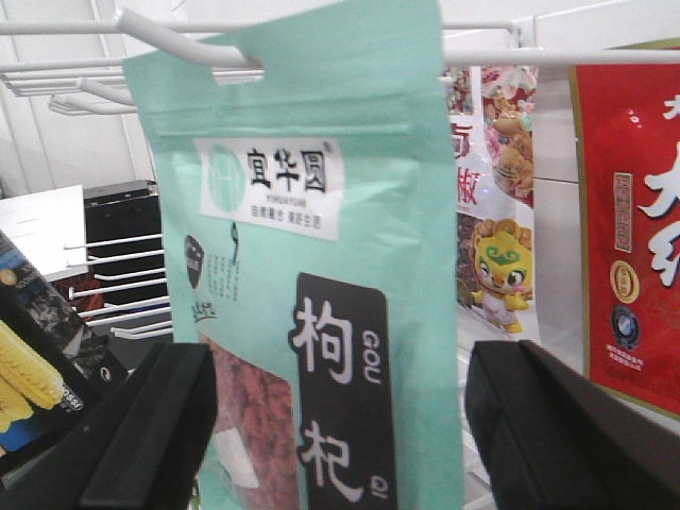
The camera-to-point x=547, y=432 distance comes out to 8cm.
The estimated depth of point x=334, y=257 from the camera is 13cm.
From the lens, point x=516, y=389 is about 9cm away.
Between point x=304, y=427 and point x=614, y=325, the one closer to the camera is point x=304, y=427.
